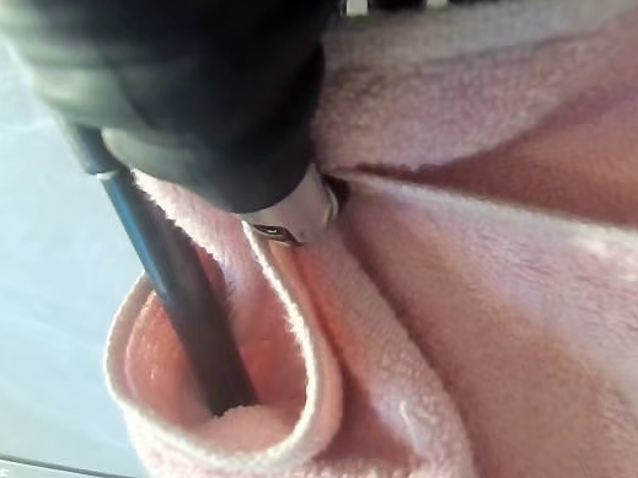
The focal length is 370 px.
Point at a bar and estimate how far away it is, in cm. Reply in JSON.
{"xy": [177, 282], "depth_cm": 12.8}
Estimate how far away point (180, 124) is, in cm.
6.8
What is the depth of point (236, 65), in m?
0.06
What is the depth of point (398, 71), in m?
0.10
